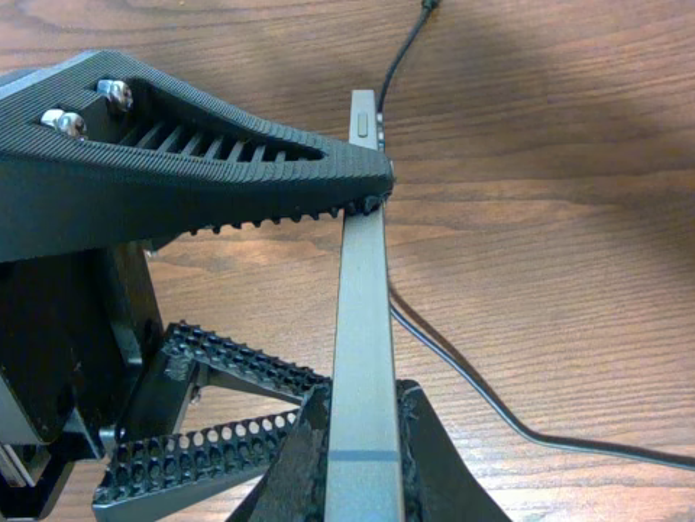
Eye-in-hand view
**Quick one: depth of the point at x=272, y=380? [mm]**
158 millimeters

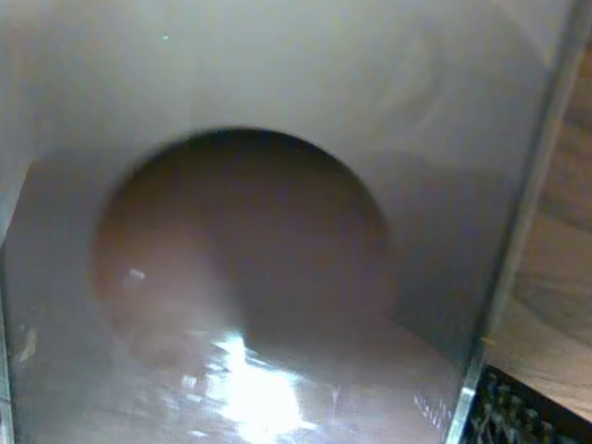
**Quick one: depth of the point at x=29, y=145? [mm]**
75 millimeters

